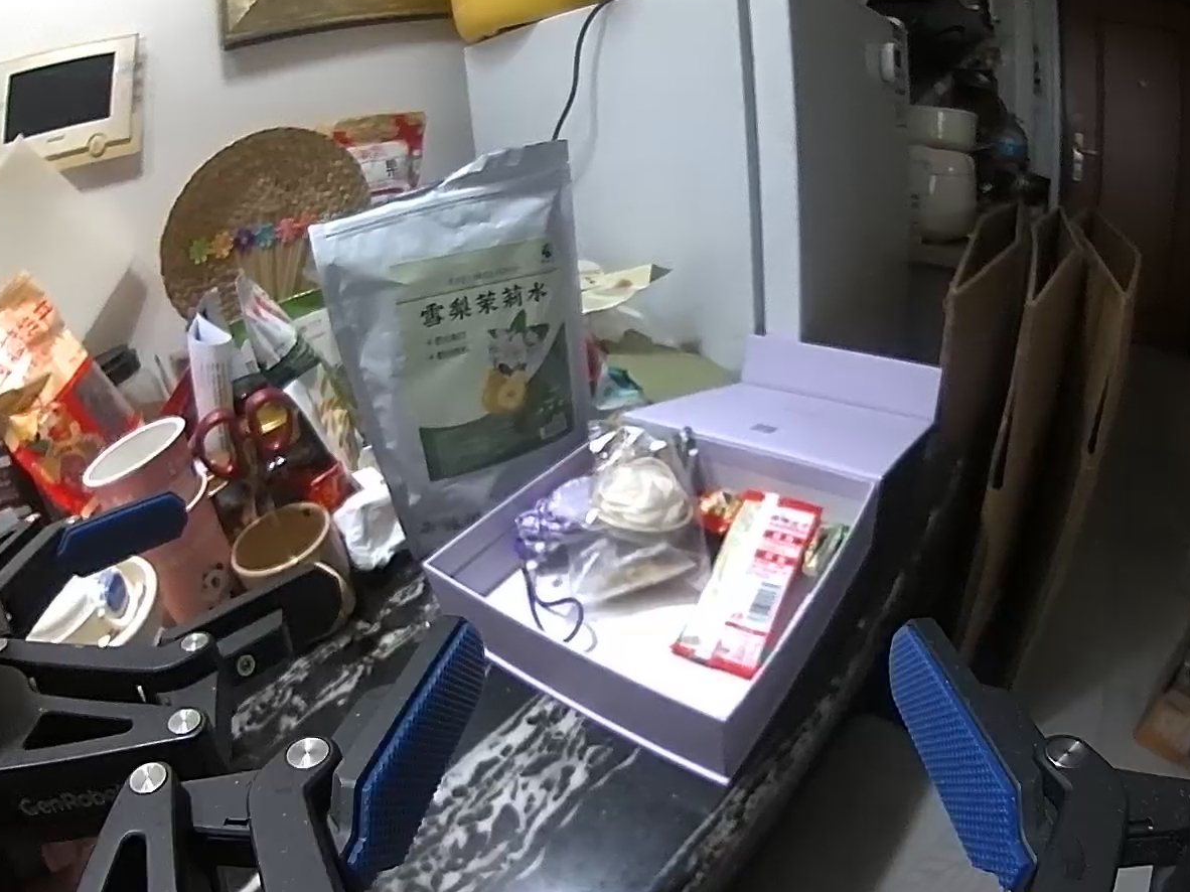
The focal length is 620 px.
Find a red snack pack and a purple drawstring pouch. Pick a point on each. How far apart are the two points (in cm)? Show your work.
Red snack pack: pixel (755, 585), depth ≈ 38.1 cm
Purple drawstring pouch: pixel (549, 522), depth ≈ 41.6 cm
Gap across the image ≈ 14.2 cm
Depth gap = 41.6 - 38.1 = 3.5 cm
Total distance = √(gap across the image² + depth gap²) = √(14.2² + 3.5²) = 14.6 cm
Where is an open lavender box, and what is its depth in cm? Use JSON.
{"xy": [601, 701], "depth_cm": 31.4}
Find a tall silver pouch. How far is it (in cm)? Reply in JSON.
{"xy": [458, 369], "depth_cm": 41.2}
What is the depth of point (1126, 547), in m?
1.400
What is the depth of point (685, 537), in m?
0.397
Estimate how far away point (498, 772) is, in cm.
29.6
